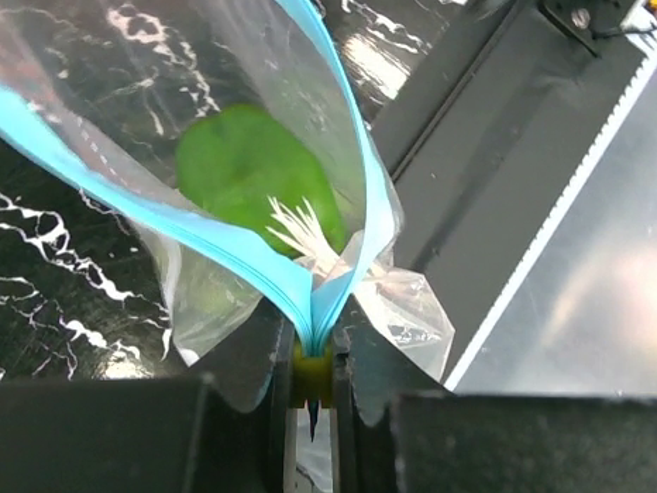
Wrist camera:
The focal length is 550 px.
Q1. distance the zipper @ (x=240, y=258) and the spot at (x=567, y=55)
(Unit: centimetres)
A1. 44.1 cm

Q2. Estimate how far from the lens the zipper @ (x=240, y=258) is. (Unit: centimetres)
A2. 11.3 cm

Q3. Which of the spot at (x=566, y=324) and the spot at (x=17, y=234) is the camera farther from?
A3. The spot at (x=566, y=324)

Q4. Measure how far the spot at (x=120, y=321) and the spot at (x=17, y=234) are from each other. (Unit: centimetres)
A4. 9.0 cm

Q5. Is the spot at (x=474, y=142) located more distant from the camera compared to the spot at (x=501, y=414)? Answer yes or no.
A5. Yes

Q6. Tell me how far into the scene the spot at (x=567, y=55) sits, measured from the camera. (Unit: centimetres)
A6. 45.7 cm

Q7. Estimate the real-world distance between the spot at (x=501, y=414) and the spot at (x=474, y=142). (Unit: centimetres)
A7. 42.4 cm

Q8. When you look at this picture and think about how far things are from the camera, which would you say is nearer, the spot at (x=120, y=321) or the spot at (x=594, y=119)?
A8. The spot at (x=120, y=321)

